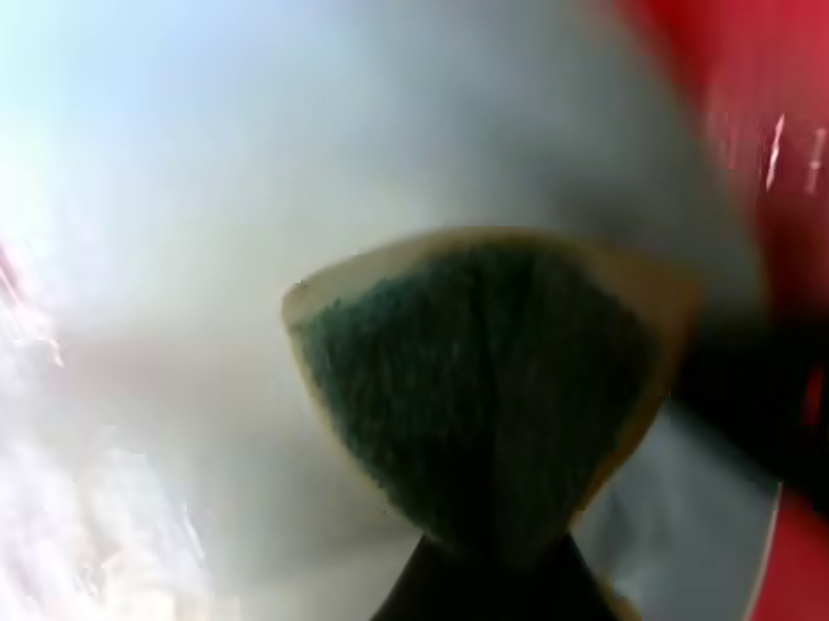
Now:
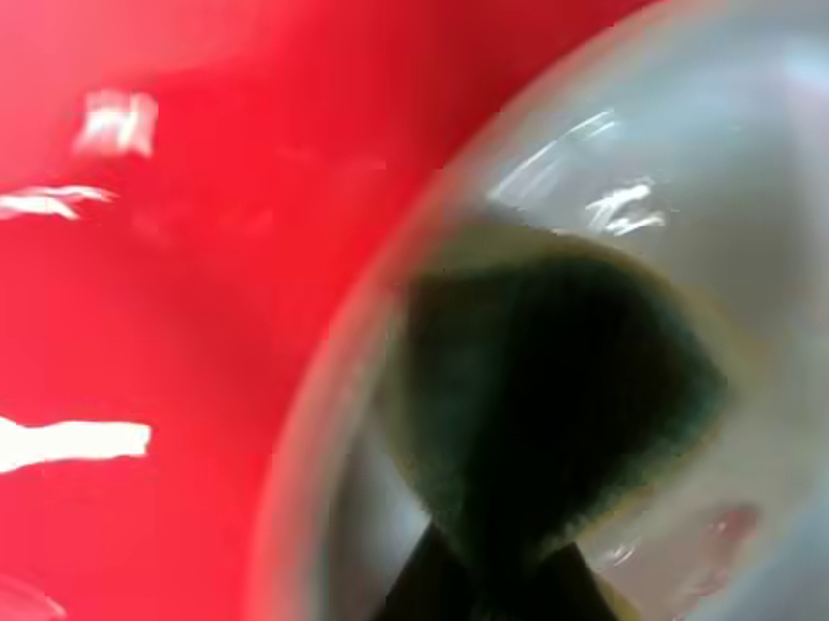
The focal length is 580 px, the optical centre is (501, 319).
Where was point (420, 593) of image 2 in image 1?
on the gripper
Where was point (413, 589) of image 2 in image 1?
on the gripper
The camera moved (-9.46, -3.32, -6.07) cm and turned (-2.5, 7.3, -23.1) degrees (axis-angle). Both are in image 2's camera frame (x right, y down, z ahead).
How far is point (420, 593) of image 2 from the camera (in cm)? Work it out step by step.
Match in image 1: it moves with the camera, so can't triangulate
Depth ≈ 6.3 cm
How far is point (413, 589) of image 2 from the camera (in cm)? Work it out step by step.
Match in image 1: it moves with the camera, so can't triangulate
Depth ≈ 6.4 cm
